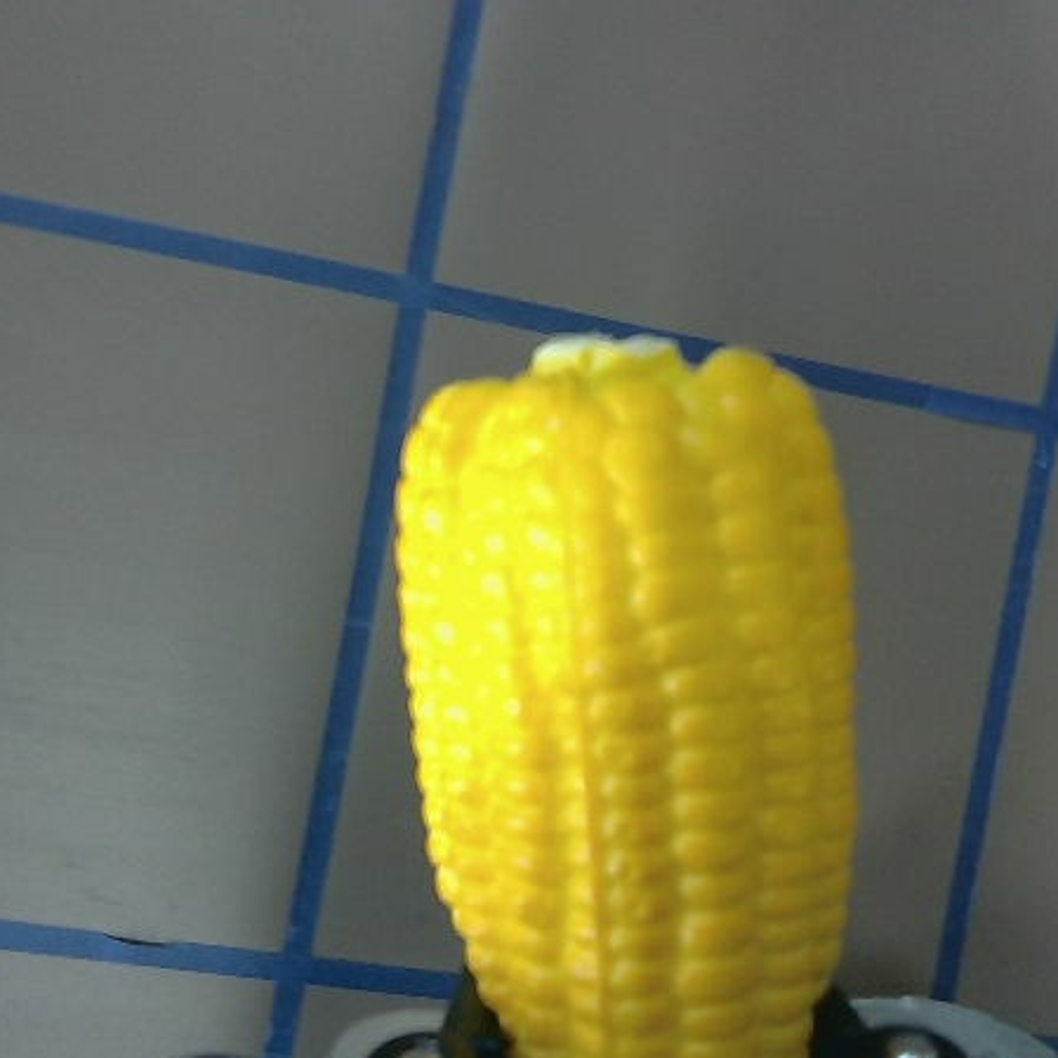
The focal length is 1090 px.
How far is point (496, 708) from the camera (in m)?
0.109
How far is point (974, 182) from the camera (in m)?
0.408
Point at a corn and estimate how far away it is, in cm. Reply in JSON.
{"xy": [623, 564], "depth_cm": 10.4}
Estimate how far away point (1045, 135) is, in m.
0.411
